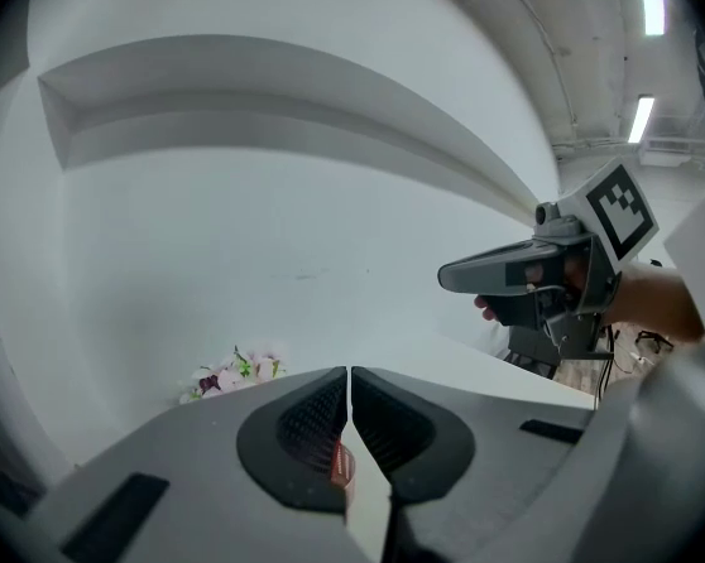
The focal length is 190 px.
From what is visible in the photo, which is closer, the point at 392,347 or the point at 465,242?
the point at 392,347

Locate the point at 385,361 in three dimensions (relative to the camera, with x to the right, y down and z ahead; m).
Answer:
(0.105, 0.253, 0.571)

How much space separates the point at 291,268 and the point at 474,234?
828 millimetres

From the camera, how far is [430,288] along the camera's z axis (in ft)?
2.223

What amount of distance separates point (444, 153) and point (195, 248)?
84.5 centimetres

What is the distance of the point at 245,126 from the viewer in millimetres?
306

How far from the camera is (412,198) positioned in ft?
1.858

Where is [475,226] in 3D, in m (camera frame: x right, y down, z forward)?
(0.584, -0.257, 0.793)

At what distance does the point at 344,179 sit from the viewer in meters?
0.444

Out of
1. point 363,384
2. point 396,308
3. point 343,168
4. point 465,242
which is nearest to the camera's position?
point 363,384

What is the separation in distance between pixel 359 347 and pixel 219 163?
1.919ft

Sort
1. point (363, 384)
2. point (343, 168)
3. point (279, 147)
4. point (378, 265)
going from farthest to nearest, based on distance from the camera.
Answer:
point (378, 265), point (343, 168), point (279, 147), point (363, 384)

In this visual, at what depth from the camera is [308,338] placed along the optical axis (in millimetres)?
470

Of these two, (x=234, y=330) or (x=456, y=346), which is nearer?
(x=234, y=330)

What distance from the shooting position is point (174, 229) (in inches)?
11.17

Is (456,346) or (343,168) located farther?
(456,346)

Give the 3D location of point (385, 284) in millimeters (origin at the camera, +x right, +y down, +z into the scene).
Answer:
(101, 10, 567)

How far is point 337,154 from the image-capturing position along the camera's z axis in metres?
0.422

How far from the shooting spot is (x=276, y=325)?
42.2 cm

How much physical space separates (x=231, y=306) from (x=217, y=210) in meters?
0.202

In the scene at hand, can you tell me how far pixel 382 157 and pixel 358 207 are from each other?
17.8 cm

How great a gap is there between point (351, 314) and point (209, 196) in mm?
444

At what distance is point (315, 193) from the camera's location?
416mm
